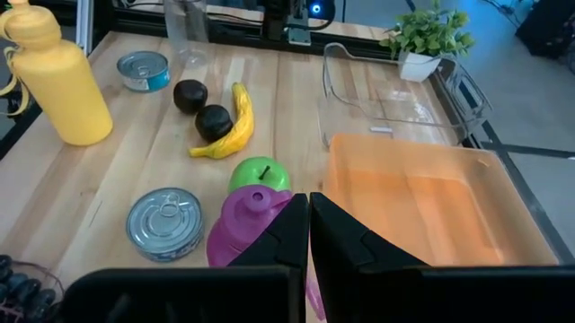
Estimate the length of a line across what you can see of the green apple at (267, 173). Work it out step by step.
True size ≈ 6.8 cm
Edges: (232, 175), (288, 172)
Apparent size = √((288 − 232)² + (175 − 172)²) = 56 px
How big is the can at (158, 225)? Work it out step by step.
True size ≈ 8.3 cm
Edges: (127, 232), (201, 217)
Apparent size = √((201 − 127)² + (232 − 217)²) = 76 px
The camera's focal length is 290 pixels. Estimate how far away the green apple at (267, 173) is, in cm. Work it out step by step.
Distance from the camera = focal length × true size ÷ apparent size = 290 × 6.8 ÷ 56 = 35.2 cm
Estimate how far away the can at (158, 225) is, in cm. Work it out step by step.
Distance from the camera = focal length × true size ÷ apparent size = 290 × 8.3 ÷ 76 = 31.7 cm
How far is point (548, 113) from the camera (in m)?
2.186
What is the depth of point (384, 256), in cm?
6.2
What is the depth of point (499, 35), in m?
2.989
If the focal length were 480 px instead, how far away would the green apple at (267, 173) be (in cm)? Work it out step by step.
Distance from the camera = focal length × true size ÷ apparent size = 480 × 6.8 ÷ 56 = 58.3 cm
